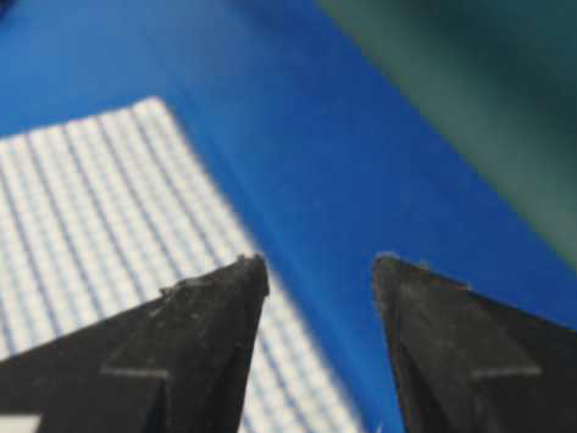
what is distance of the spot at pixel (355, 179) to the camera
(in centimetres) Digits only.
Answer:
58.7
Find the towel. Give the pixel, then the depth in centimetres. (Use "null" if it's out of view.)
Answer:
(55, 218), 54.5 cm
